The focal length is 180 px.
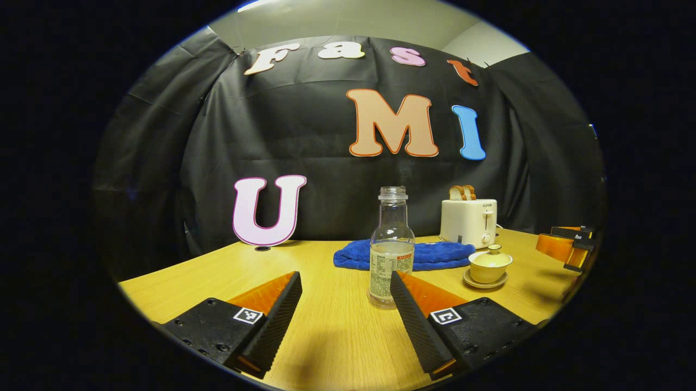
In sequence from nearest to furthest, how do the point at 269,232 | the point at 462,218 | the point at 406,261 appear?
the point at 406,261 < the point at 462,218 < the point at 269,232

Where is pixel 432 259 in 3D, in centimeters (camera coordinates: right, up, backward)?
(18.7, -14.6, -32.1)

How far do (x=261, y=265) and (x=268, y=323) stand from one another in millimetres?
350

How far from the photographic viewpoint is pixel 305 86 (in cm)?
58.6

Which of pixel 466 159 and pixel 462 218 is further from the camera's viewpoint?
pixel 466 159

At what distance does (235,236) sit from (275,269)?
384 mm

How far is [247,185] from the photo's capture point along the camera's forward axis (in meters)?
0.576

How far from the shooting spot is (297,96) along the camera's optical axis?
0.589 meters

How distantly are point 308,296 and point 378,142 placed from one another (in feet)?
1.896

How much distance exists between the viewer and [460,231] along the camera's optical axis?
0.413 meters

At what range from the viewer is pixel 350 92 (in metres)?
0.584

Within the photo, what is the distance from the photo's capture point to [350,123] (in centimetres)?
58.7

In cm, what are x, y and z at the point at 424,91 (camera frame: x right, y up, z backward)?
(35.3, 55.1, -57.7)

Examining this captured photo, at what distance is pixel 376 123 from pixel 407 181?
0.273 meters

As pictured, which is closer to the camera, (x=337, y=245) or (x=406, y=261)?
(x=406, y=261)

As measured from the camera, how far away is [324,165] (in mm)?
604

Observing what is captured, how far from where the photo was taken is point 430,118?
22.93 inches
